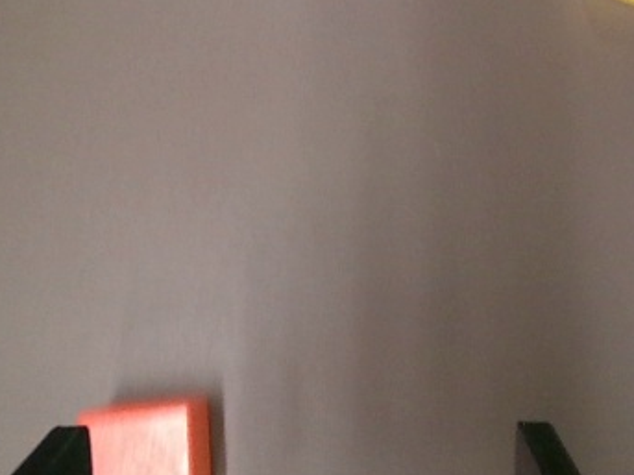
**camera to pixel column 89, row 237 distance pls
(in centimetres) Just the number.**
37.8

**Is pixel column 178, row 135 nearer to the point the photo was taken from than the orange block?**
No.

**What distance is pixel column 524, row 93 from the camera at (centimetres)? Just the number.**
39.0

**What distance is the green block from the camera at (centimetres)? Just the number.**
Green block not visible.

